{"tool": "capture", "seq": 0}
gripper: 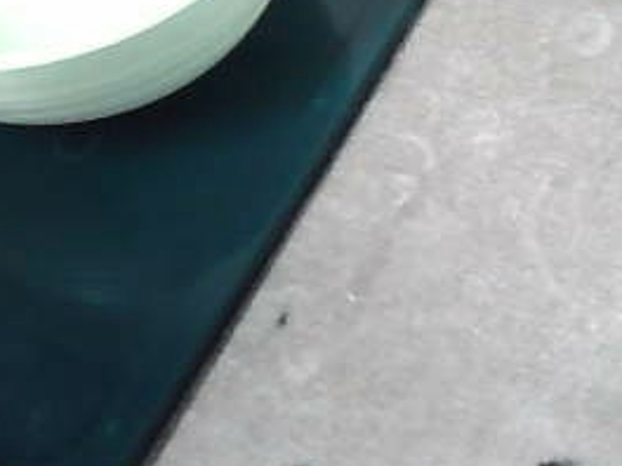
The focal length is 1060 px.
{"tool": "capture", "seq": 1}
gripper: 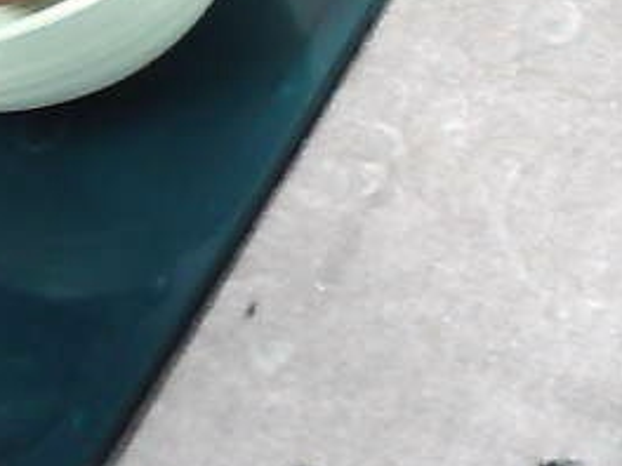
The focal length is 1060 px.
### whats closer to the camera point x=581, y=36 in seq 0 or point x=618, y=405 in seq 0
point x=618, y=405 in seq 0

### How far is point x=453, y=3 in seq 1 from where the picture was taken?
It's roughly 29.8 cm from the lens.

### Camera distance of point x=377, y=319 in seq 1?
Around 25.6 cm.

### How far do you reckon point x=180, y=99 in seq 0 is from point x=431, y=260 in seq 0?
I get 8.3 cm.

